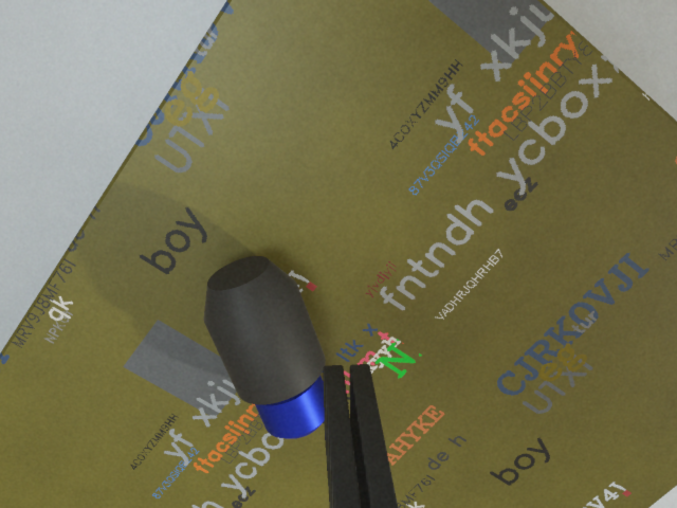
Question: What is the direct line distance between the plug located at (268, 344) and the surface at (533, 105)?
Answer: Roughly 7.1 centimeters.

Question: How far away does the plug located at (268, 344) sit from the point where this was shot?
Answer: Roughly 12.7 centimeters.

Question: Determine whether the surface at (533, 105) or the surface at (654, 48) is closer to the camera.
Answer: The surface at (533, 105).

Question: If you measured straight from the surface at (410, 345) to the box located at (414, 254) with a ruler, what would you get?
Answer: Roughly 2.4 centimeters.

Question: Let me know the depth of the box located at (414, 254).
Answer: Roughly 14.3 centimeters.

